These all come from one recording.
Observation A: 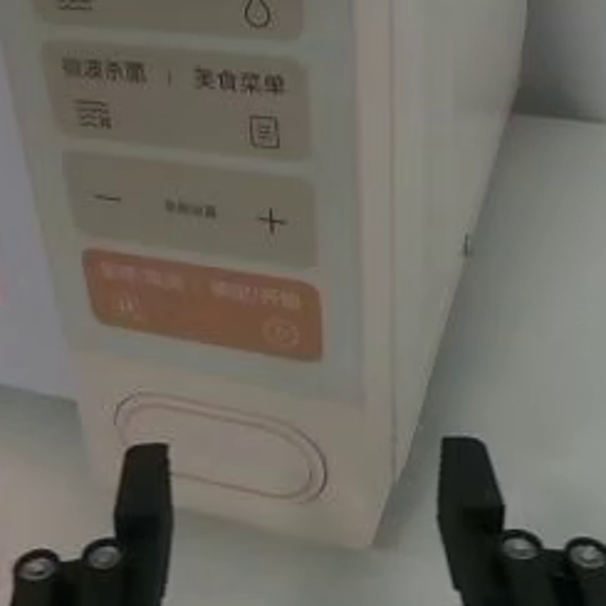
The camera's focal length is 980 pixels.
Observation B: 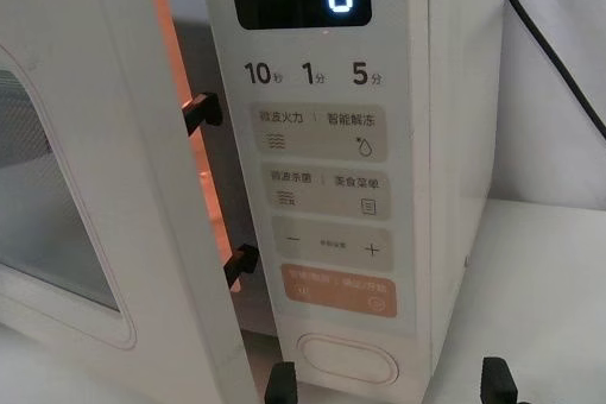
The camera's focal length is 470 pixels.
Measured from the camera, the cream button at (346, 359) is 24.9cm away.
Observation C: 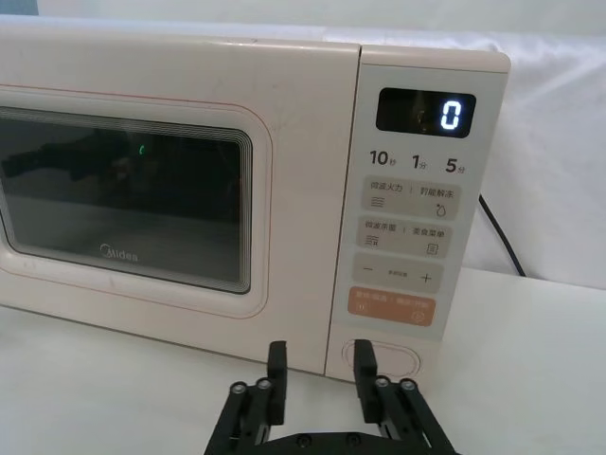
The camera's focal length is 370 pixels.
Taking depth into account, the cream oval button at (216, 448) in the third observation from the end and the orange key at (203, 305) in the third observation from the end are 4.7cm apart.
